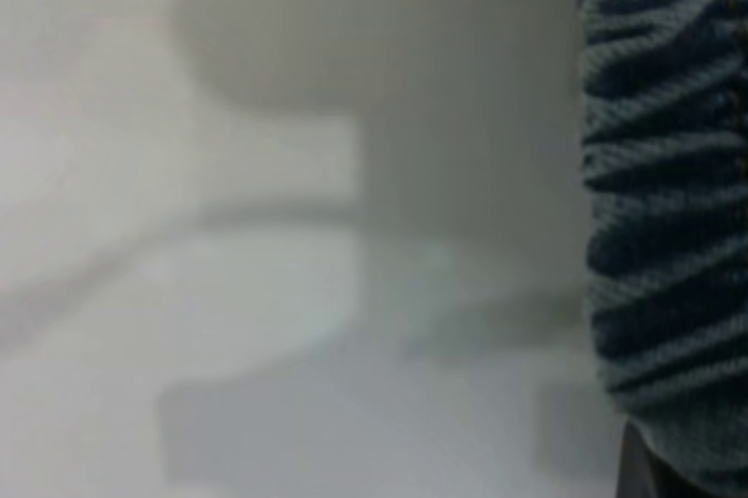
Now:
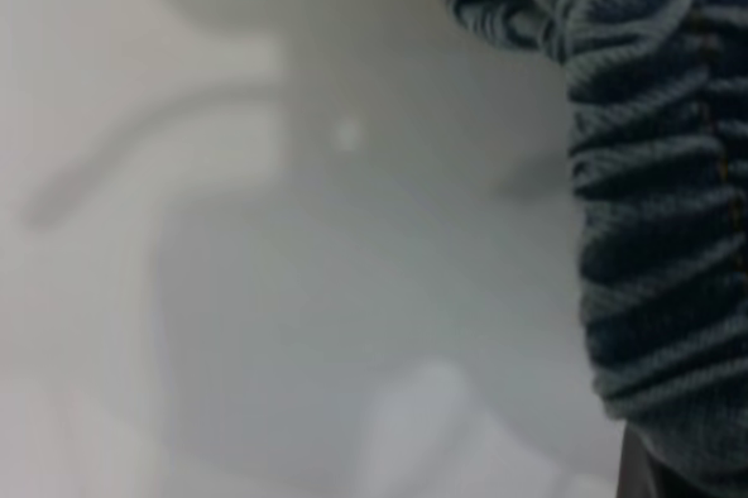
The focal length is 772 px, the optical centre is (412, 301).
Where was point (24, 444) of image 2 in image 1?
out of view
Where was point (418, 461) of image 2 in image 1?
out of view
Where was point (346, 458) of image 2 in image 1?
out of view
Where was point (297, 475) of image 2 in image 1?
out of view
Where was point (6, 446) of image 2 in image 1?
out of view
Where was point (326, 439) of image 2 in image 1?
out of view
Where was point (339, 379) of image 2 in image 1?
out of view
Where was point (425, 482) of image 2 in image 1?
out of view
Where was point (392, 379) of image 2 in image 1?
out of view
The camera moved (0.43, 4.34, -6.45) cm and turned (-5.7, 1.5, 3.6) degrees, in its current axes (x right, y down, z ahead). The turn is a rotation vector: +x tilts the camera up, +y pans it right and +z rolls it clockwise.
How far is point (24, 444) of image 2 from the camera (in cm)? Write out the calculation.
Same point in image 1: out of view, so can't triangulate
Depth ≈ 21.6 cm
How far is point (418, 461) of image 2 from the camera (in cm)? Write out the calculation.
Same point in image 1: out of view, so can't triangulate
Depth ≈ 23.7 cm
